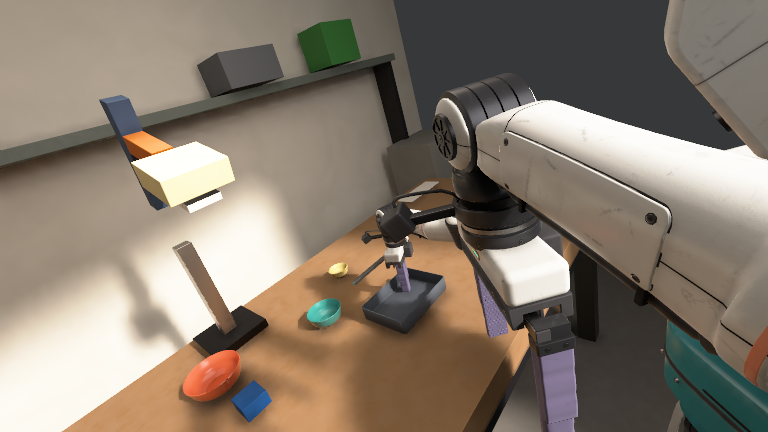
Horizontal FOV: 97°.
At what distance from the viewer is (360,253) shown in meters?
1.44

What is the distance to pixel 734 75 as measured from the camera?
0.28 m

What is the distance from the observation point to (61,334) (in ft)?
4.05

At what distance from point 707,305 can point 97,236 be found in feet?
5.48

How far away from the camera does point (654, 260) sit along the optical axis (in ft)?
0.40

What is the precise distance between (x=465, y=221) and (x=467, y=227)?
0.033 feet

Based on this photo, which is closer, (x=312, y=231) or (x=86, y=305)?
(x=86, y=305)

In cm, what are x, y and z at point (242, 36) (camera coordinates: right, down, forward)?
(-67.3, -85.3, 162.8)

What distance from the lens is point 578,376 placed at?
1.60 metres

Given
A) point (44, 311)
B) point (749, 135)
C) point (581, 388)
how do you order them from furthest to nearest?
point (581, 388)
point (44, 311)
point (749, 135)

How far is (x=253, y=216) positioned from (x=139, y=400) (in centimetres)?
91.8

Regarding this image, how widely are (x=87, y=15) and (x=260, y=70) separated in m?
0.59

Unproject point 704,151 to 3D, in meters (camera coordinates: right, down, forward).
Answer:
(0.115, -0.023, 0.122)

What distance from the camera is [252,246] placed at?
173.8 centimetres

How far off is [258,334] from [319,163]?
44.42 inches

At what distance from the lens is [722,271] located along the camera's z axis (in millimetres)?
101

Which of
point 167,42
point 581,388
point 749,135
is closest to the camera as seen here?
point 749,135

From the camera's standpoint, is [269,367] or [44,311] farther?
[44,311]

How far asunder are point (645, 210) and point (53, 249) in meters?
1.66

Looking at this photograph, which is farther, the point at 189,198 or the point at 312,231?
the point at 312,231

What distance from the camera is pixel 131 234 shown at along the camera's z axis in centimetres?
136.5

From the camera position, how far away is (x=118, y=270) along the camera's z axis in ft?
4.40

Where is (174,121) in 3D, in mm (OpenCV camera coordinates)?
(-885, -399, 1446)
